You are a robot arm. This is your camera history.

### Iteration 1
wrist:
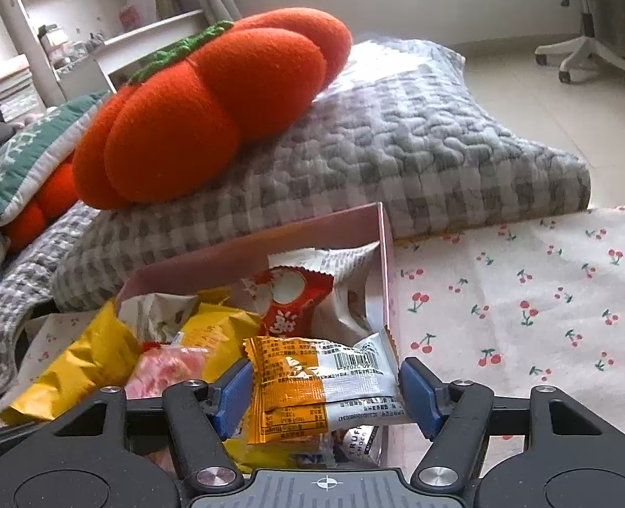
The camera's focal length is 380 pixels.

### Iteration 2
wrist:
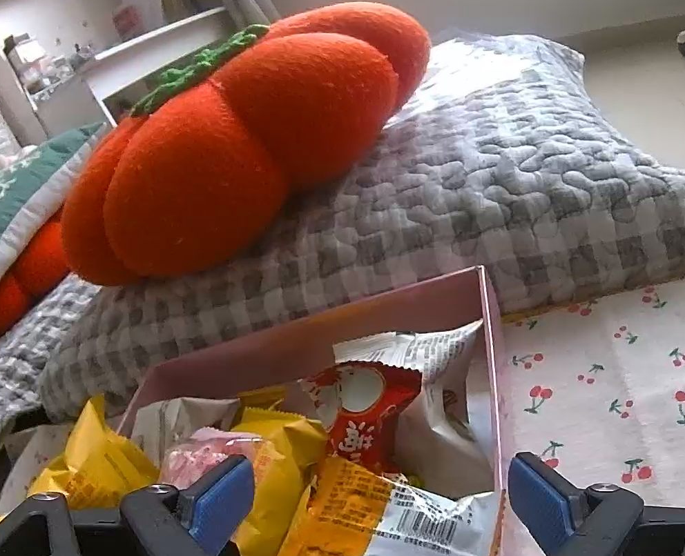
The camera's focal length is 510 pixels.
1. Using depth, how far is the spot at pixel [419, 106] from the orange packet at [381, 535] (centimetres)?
Looks like 42.8 centimetres.
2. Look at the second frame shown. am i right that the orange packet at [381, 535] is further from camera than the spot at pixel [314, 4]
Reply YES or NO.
NO
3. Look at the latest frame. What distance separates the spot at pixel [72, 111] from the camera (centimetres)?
The spot at pixel [72, 111] sits about 129.8 centimetres away.
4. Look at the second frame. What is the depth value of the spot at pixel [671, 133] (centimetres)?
The camera is 105.5 centimetres from the spot at pixel [671, 133].
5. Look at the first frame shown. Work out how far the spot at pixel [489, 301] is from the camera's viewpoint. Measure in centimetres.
Roughly 22.9 centimetres.
